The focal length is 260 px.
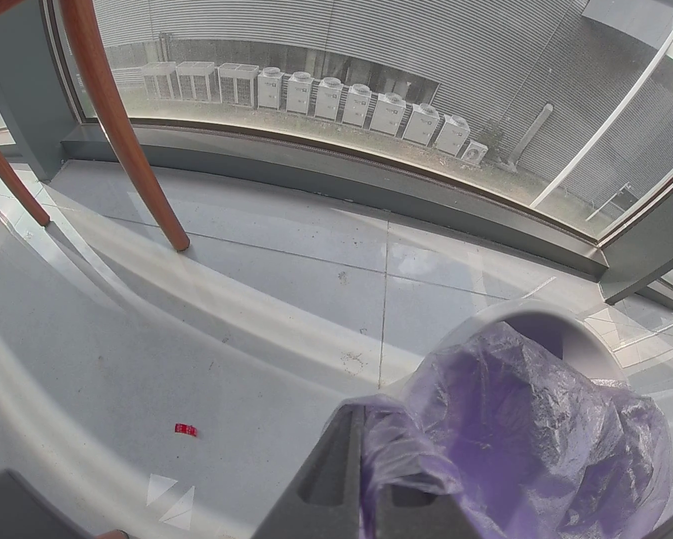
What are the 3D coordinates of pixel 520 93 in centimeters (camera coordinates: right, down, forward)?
(29.2, -28.9, 31.2)

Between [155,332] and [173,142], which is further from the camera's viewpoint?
[173,142]

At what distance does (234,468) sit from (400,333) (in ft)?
0.909

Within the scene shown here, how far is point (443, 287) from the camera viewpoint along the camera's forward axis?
0.415 meters

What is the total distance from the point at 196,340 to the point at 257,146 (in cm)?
33.7

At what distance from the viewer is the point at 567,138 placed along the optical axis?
34.1cm

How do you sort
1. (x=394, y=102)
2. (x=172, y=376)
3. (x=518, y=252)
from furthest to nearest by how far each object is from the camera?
(x=518, y=252) > (x=394, y=102) > (x=172, y=376)

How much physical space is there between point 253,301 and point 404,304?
0.724ft

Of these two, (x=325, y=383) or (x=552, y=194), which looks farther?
(x=552, y=194)

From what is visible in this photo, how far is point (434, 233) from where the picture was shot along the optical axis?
0.471 meters

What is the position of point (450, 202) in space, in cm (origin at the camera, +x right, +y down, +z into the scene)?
(21.3, -12.6, 45.5)

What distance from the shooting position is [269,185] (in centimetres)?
46.1

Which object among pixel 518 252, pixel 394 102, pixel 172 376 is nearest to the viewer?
pixel 172 376

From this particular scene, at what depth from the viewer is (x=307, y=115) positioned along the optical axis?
16.70 inches

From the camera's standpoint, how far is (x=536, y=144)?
0.374m

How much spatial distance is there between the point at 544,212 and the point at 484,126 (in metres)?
0.281

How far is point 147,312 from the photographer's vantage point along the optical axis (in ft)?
1.036

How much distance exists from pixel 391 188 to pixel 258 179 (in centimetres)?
23.9

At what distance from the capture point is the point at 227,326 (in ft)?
1.072

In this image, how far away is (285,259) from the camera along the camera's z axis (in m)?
0.389

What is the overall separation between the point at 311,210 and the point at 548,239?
0.513m

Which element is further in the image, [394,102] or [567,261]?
[567,261]

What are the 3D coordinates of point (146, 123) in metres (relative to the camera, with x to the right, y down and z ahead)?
(-0.402, -0.301, 0.437)
